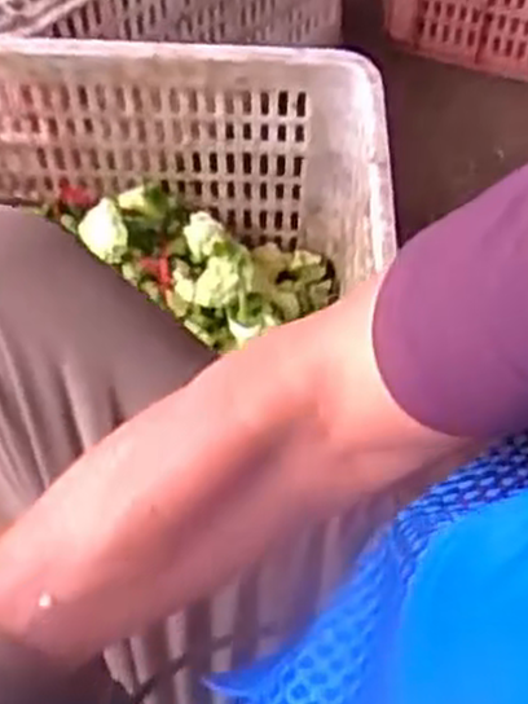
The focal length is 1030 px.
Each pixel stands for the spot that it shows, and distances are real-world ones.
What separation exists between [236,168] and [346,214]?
0.119 meters

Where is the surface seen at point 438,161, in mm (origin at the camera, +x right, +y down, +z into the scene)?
(227, -248, 1330)

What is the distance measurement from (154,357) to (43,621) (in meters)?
0.174

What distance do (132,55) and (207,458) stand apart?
606 mm

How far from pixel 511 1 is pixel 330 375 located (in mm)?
994

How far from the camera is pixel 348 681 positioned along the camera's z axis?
31.1 cm

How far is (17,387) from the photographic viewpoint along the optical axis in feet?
1.692

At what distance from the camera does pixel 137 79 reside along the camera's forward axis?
92.8 cm

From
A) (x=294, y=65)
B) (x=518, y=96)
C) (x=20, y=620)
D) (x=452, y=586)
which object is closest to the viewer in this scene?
(x=452, y=586)

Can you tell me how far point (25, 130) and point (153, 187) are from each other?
5.33 inches

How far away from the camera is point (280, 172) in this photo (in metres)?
1.029

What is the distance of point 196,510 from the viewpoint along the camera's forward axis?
0.391m

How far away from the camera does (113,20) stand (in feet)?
3.338

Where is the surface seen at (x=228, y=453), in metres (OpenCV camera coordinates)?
(-0.013, 0.038, 0.383)

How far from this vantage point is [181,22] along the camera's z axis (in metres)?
1.097

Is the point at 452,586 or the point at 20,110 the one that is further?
the point at 20,110

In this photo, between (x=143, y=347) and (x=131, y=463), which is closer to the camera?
(x=131, y=463)

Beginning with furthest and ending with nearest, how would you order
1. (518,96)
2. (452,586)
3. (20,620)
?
1. (518,96)
2. (20,620)
3. (452,586)

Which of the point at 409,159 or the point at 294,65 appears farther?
the point at 409,159

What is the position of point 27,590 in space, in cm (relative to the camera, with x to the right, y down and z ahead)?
(-8.6, 8.8, 38.2)

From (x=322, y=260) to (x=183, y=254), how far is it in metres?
0.153

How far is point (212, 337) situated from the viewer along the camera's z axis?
101.8cm

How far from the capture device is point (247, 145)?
3.294 ft
